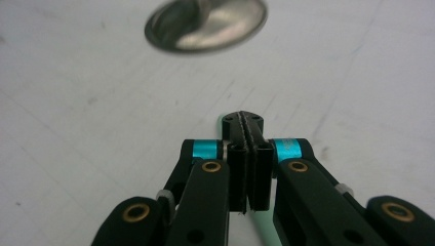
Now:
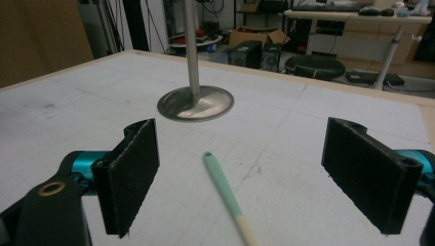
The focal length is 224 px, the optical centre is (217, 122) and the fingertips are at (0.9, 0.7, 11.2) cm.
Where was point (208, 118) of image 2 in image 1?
[226, 46]
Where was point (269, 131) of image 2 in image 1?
[336, 67]
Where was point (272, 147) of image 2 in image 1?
[345, 100]
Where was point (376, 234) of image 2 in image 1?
out of view
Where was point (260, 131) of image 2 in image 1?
[318, 68]
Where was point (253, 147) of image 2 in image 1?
[309, 101]
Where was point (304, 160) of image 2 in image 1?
[415, 130]
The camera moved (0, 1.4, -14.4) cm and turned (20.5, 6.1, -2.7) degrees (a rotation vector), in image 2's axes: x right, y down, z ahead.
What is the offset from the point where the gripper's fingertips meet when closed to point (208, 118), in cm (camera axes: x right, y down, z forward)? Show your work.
Same point in image 1: (226, 46)
Lens distortion: small
With the camera's turn undone = (226, 46) rotated by (-20.5, -6.1, 2.7) degrees = (204, 129)
Disparity in y = 129 - 118 = 11 px
Pixels from centre = 129 - 122 = 7 px
Depth = (focal length · move down - pixels from centre · move ahead) / disparity = (224 · 1.4 - 7 · (-14.4)) / 11 = (313.6 - (-100.8)) / 11 = 414.4 / 11 = 37.7 cm
Right of the camera = (x - centre x) · depth / focal length = (208 - 217) · 37.7 / 224 = -1.5 cm
Down from the camera = (y - centre y) · depth / focal length = (118 - 122) · 37.7 / 224 = -0.7 cm
From the fingertips = (right, down, depth) - fingertips = (-1.5, -0.7, 37.7) - (0.9, 0.7, 11.2) = (-2.4, -1.4, 26.5) cm
If I closed now, would that point be between the fingertips? no
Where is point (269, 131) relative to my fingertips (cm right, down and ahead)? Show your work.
Same point in image 1: (336, 67)
Lens distortion: small
With the camera's turn undone = (336, 67) rotated by (-20.5, -6.1, 2.7) degrees = (305, 154)
Disparity in x = 305 - 269 = 36 px
Pixels from centre = 305 - 217 = 88 px
Depth = (focal length · move right - pixels from centre · move ahead) / disparity = (224 · 0 - 88 · (-14.4)) / 36 = (0 - (-1267.2)) / 36 = 1267.2 / 36 = 35.2 cm
Right of the camera = (x - centre x) · depth / focal length = (269 - 217) · 35.2 / 224 = 8.2 cm
Down from the camera = (y - centre y) · depth / focal length = (131 - 122) · 35.2 / 224 = 1.4 cm
From the fingertips = (right, down, depth) - fingertips = (8.2, 1.4, 35.2) - (0.9, 0.7, 11.2) = (7.3, 0.7, 24.0) cm
If I closed now, would that point be between the fingertips? no
